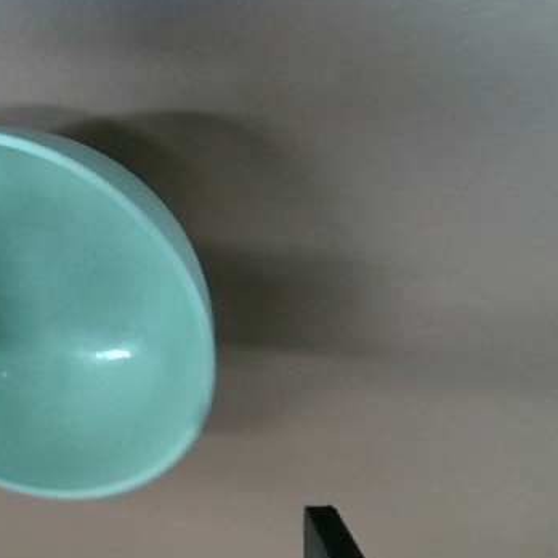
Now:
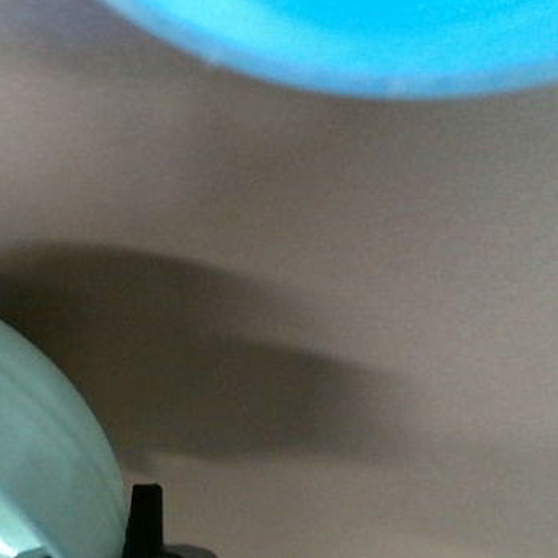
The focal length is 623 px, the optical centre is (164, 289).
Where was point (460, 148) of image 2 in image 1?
[325, 36]
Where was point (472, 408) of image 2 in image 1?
[373, 228]
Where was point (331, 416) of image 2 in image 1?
[278, 255]
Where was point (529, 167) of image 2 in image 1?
[372, 41]
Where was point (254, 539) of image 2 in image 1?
[240, 372]
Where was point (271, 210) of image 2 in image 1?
[210, 103]
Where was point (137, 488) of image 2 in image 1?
on the gripper
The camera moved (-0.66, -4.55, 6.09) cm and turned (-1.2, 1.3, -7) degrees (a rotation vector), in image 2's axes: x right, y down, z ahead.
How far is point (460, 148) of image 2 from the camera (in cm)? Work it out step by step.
In image 1: (325, 36)
Lens distortion: small
Without the rotation = (325, 36) rotated by (1.2, -1.3, 7) degrees = (342, 43)
Disparity in x = 342 - 460 = -118 px
Pixels from centre = 342 - 164 = 178 px
Depth = (focal length * move right - pixels from centre * move ahead) / disparity = (623 * (-0.66) - 178 * 6.09) / (-118) = (-411.18 - 1084.02) / (-118) = -1495.2 / (-118) = 12.7 cm
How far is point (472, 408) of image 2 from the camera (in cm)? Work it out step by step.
In image 1: (373, 228)
Lens distortion: small
Without the rotation = (373, 228) rotated by (1.2, -1.3, 7) degrees = (364, 240)
Disparity in y = 240 - 408 = -168 px
Pixels from centre = 240 - 289 = -49 px
Depth = (focal length * move down - pixels from centre * move ahead) / disparity = (623 * (-4.55) - (-49) * 6.09) / (-168) = (-2834.65 - (-298.41)) / (-168) = -2536.24 / (-168) = 15.1 cm
